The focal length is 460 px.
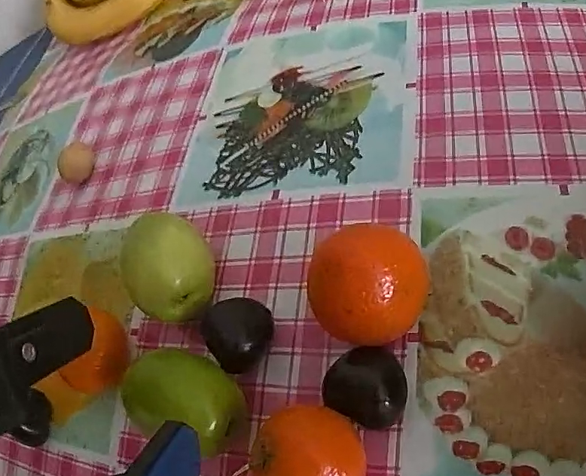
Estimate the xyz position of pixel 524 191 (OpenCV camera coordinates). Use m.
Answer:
(0.090, -0.020, 0.165)

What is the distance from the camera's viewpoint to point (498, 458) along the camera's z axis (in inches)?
4.89

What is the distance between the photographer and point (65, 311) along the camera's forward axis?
135 millimetres

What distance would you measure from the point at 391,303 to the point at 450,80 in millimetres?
128

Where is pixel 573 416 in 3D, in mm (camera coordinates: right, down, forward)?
(89, 57, 121)

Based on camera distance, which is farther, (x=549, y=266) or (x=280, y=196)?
(x=280, y=196)

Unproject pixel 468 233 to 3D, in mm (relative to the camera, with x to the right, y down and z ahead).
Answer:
(66, -3, 166)

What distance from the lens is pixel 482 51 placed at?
0.21 meters

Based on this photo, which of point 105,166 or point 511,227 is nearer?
point 511,227

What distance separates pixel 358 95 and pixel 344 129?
0.076 feet

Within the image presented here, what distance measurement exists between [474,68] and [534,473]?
7.21 inches

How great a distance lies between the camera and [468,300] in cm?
15.4

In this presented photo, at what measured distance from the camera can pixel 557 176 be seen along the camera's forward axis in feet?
0.53

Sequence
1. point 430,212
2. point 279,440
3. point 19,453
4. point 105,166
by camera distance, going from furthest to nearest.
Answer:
point 105,166
point 19,453
point 430,212
point 279,440

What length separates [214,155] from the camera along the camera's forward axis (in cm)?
24.1

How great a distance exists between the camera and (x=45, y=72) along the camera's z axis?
1.388 feet

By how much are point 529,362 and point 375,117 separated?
0.429 ft

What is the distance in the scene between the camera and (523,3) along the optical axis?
21.6cm

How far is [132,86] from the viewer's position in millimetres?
312

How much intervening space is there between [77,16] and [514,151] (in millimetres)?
415

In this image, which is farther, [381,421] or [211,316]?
[211,316]

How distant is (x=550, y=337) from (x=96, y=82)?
364 millimetres

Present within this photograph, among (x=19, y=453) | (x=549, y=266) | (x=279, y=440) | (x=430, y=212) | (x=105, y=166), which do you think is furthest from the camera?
(x=105, y=166)
